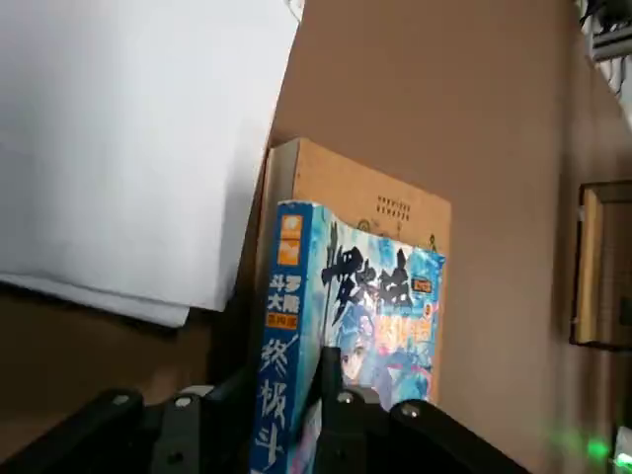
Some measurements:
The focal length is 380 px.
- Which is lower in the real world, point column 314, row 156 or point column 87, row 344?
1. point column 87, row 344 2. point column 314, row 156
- 1.
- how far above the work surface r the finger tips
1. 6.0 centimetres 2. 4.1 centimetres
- 2.
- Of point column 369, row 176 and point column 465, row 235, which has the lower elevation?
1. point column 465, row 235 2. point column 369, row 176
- 1.
